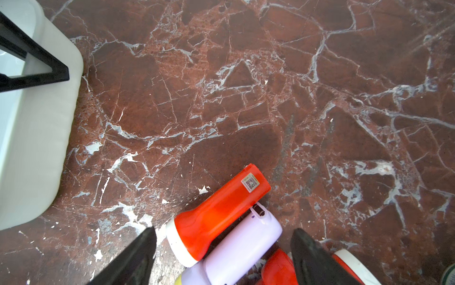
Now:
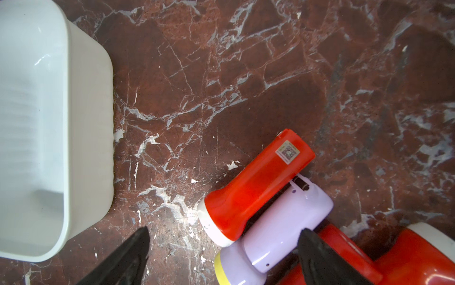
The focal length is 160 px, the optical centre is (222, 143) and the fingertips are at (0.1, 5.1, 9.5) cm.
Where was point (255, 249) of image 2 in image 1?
[216, 270]
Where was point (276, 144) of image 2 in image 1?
[242, 175]
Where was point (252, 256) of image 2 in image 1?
[212, 276]
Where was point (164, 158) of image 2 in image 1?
[138, 176]
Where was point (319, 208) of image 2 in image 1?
[271, 233]
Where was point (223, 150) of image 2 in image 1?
[196, 175]
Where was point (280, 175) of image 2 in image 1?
[243, 202]
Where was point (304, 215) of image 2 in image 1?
[259, 238]
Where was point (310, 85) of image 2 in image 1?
[271, 133]
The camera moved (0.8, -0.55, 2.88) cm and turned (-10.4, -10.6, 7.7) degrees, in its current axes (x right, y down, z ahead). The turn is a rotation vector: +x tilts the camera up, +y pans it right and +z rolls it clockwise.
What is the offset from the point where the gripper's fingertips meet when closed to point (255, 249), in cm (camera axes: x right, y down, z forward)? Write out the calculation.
In image 1: (216, 270)
Lens distortion: small, but non-square pixels can throw off triangulation
Estimated depth ≈ 15.0 cm
Right of the camera ≈ 3.1 cm
Down from the camera ≈ 9.3 cm
From the fingertips = (right, down, depth) − fingertips = (3.1, 9.3, 15.0) − (0.1, 5.1, 9.5) = (3.0, 4.2, 5.5) cm
Between the fingers? no
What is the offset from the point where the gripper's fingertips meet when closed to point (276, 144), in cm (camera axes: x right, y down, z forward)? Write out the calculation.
In image 1: (242, 175)
Lens distortion: small
Corrected for the turn = (242, 175) rotated by (10.4, 10.6, -7.7) degrees = (275, 141)
Shift in y = 141 − 144 = -3 px, too small to triangulate
Estimated depth ≈ 15.1 cm
Right of the camera = (x − centre x) × depth ÷ focal length = (276 − 222) × 15.1 ÷ 160 = 5.1 cm
Down from the camera = (y − centre y) × depth ÷ focal length = (144 − 143) × 15.1 ÷ 160 = 0.1 cm
From the fingertips = (right, down, depth) − fingertips = (5.1, 0.1, 15.1) − (0.1, 5.1, 9.5) = (5.0, -5.0, 5.6) cm
Between the fingers? no
